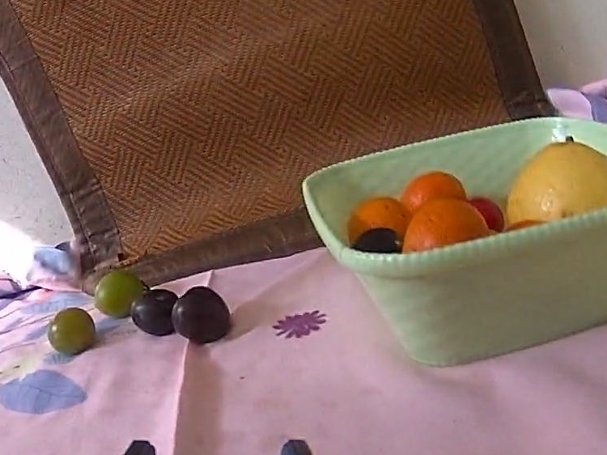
To drag the yellow lemon across to the pale green bowl seen at (509,291), does it go up or down in the image? Return JSON.
Answer: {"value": "down"}
Moving the pale green bowl seen at (509,291) toward the dark plum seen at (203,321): is that a move to the left or to the right in this view? Return JSON.
Answer: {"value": "left"}
in this photo, which way does the dark plum have to slide to end up at the yellow lemon: right or left? Return JSON.
Answer: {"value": "right"}
In this photo, which way must the yellow lemon travel vertically to reach the dark plum: up or down? Return JSON.
Answer: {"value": "down"}
Is the 2 in finger gap too small to fit the dark plum? Return JSON.
Answer: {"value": false}
